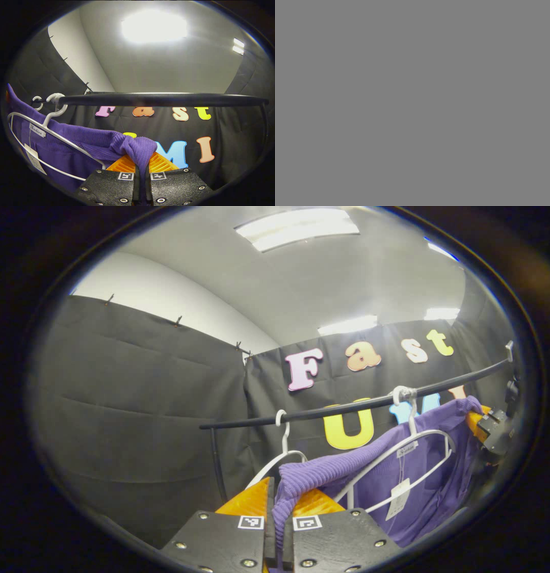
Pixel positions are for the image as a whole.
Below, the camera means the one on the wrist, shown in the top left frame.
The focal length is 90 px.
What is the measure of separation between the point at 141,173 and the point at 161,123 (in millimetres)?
780

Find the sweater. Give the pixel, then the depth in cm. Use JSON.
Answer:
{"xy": [78, 143], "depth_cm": 12.9}

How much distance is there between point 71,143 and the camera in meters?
0.123

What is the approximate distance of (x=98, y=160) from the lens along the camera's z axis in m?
0.120

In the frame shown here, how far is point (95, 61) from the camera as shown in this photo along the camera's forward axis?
1.724m

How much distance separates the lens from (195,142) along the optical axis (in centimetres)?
59.5

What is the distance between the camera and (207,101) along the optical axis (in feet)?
0.265

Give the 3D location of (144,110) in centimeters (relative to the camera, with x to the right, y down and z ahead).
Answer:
(7.8, 8.8, 97.2)

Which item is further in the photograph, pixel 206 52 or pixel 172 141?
pixel 206 52

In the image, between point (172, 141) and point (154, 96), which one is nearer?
point (154, 96)

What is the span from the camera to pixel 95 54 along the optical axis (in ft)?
5.393

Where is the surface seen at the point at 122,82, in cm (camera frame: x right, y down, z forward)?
(-41.3, -66.7, 252.2)

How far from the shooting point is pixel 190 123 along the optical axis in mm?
753

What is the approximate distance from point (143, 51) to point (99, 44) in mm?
930

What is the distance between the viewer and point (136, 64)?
75.46 inches

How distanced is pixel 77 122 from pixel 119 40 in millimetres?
1715

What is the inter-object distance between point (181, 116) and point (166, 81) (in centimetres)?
166.6

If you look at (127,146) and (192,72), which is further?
(192,72)

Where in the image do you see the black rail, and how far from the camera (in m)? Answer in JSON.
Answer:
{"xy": [158, 99], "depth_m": 0.094}
